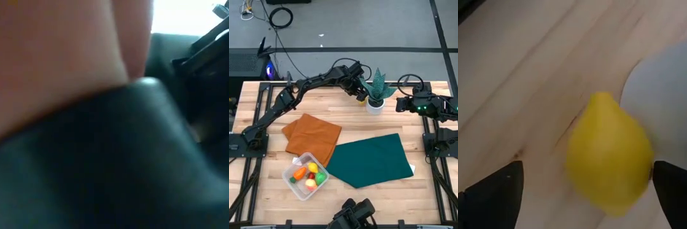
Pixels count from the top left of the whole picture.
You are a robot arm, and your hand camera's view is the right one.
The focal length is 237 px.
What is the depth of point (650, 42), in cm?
16.0
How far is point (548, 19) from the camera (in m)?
0.132
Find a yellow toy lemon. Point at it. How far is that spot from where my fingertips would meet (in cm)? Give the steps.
Where the fingertips would meet: at (590, 174), depth ~ 11.0 cm
Yellow toy lemon: at (610, 154), depth ~ 10.7 cm
Ahead = object depth - fingertip depth = 10.7 - 11.0 = -0.3 cm
Right of the fingertips ~ 0.9 cm
Down from the fingertips ~ -0.9 cm
Straight-line distance = sqrt(ahead**2 + right**2 + down**2) = sqrt((-0.3)**2 + 0.9**2 + (-0.9)**2) = 1.3 cm
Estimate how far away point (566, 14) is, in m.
0.136
